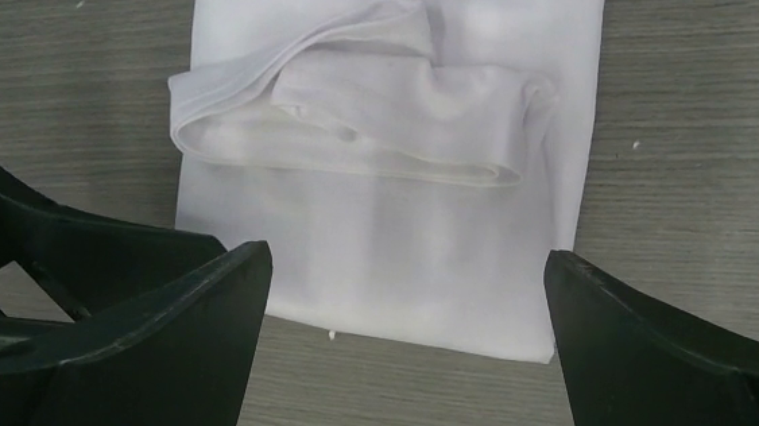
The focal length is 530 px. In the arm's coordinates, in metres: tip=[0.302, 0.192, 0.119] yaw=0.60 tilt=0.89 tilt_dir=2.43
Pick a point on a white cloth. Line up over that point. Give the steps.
White cloth: at (383, 108)
Where the gripper would land: (469, 231)
Error right in the picture ≈ -0.033 m
Error up in the picture ≈ 0.053 m
Picture right, in the arm's axes = (cos(yaw), sin(yaw)) = (cos(0.60), sin(0.60)) = (0.825, 0.565)
Picture up, in the arm's axes = (-sin(yaw), cos(yaw)) = (-0.565, 0.825)
Move = error right · picture right + error up · picture up = -0.033 · (0.825, 0.565) + 0.053 · (-0.565, 0.825) = (-0.057, 0.025) m
Target = tip + move = (0.302, 0.192) + (-0.057, 0.025) = (0.245, 0.217) m
Length of the move = √((-0.057)² + 0.025²) = 0.062 m
Already lined up (within 0.02 m)? 0.062 ≥ 0.02, so no
